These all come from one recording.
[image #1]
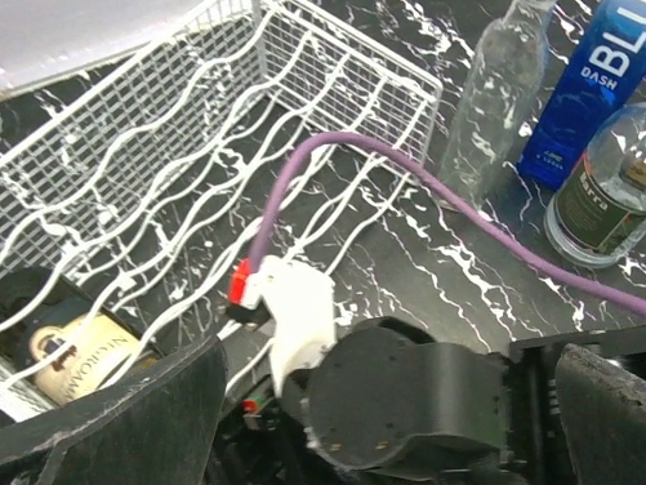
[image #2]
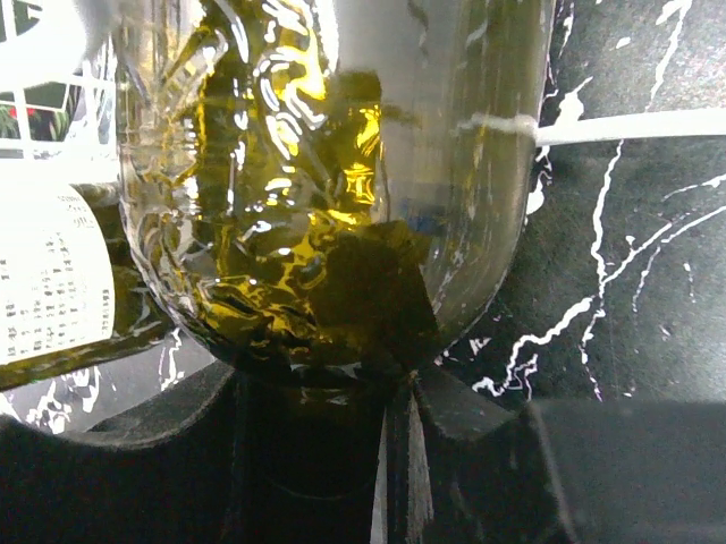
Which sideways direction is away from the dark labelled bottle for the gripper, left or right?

right

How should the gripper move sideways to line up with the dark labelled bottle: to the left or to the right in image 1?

left

